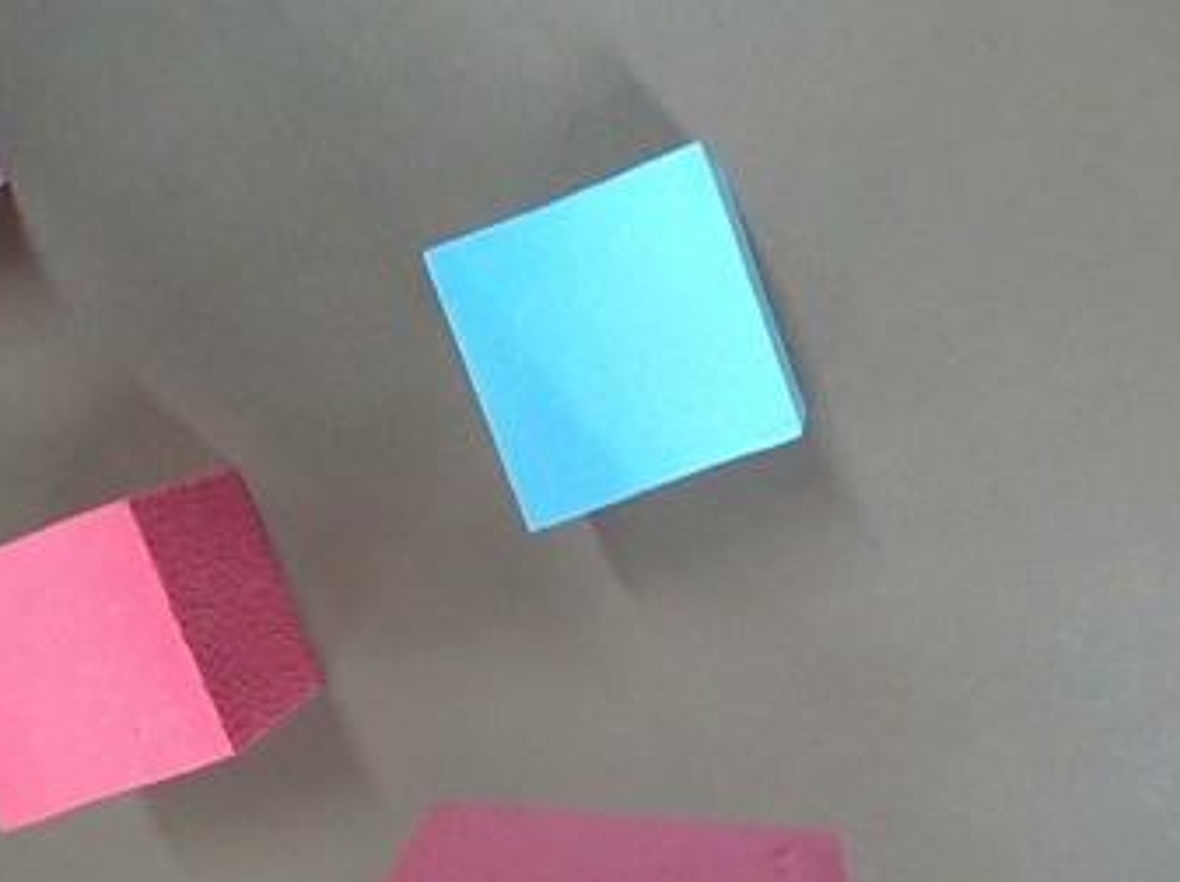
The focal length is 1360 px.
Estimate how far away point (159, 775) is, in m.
0.298
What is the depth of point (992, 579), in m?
0.331
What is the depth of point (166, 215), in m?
0.329
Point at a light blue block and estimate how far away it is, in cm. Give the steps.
Position in the image: (611, 316)
Edge pixels: (566, 198), (672, 476)
Span in the image = √((672 - 566)² + (476 - 198)²) = 298 px
Real span ≈ 5.7 cm
Distance = focal length · real span / span in the image = 1360 · 5.7 / 298 = 26.0 cm
